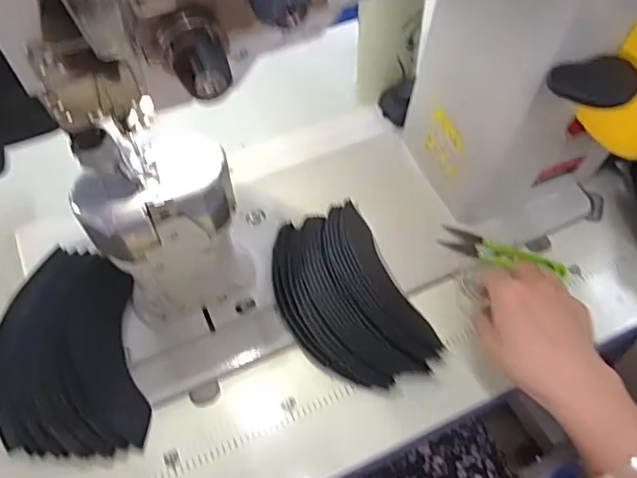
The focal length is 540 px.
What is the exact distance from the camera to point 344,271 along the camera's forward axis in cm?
47.1

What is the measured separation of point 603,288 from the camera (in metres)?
0.52

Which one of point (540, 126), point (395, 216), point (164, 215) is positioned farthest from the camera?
point (395, 216)

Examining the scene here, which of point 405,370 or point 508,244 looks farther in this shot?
point 508,244

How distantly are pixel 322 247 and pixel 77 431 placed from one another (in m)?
0.25

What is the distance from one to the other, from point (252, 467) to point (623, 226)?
425 mm

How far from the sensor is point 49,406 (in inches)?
16.58

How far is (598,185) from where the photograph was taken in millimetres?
570

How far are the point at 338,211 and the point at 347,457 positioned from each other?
222 mm

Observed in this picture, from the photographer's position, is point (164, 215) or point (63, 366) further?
point (63, 366)

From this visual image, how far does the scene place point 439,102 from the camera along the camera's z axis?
48.7cm

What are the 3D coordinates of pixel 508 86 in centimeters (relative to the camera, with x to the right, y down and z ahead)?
(14.3, -11.5, 40.4)

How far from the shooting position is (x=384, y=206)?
1.760 feet

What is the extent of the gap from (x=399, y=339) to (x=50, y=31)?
348mm

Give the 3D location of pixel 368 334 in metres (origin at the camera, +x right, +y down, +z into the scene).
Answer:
(0.042, 0.079, 0.446)

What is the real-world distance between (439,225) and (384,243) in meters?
0.06

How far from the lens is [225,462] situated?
1.400 feet

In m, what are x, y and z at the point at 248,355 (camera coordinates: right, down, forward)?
(-0.062, 0.102, 0.473)

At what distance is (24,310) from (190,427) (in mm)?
182

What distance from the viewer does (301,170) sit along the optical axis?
1.832 feet

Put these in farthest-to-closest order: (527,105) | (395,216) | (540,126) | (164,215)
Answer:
(395,216) > (540,126) > (527,105) > (164,215)

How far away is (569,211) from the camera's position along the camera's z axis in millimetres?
556

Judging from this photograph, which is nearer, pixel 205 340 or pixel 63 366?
pixel 63 366
